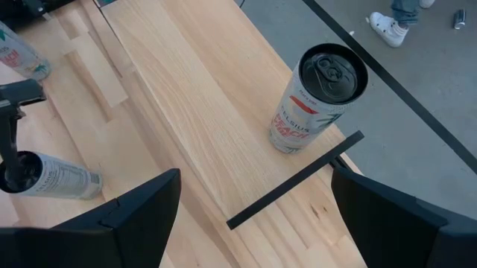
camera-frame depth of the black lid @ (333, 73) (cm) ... 19.0
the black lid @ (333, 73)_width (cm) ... 5.3
